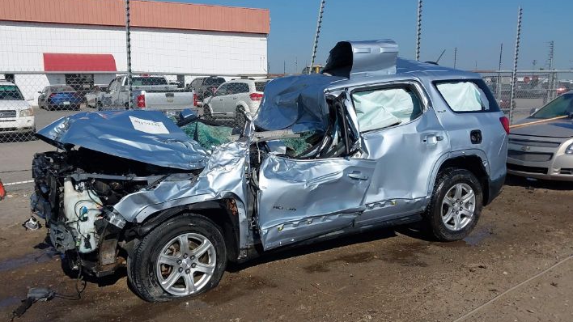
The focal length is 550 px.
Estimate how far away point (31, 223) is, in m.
5.79
